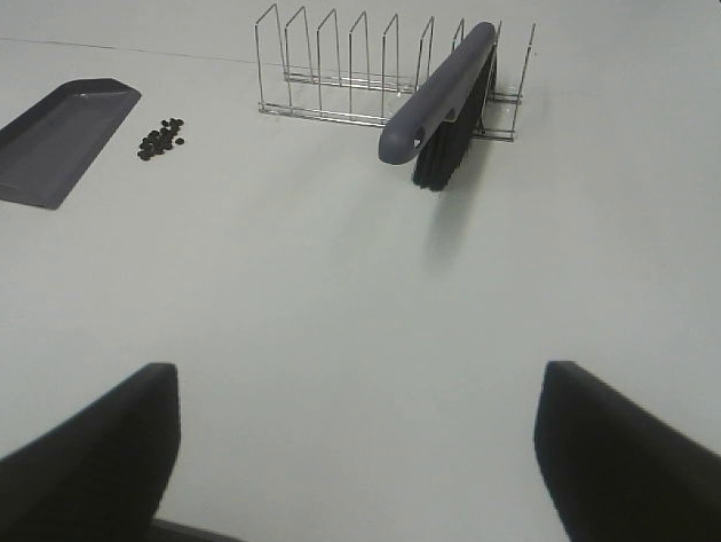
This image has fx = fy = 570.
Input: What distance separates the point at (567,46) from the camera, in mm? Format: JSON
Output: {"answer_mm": 769}
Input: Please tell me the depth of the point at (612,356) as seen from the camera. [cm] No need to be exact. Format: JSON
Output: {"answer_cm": 44}
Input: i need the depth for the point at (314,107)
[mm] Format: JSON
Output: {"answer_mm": 679}
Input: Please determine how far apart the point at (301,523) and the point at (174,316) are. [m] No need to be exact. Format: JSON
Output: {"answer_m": 0.20}
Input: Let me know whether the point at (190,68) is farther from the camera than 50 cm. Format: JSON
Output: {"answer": true}
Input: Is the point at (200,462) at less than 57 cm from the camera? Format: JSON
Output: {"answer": true}
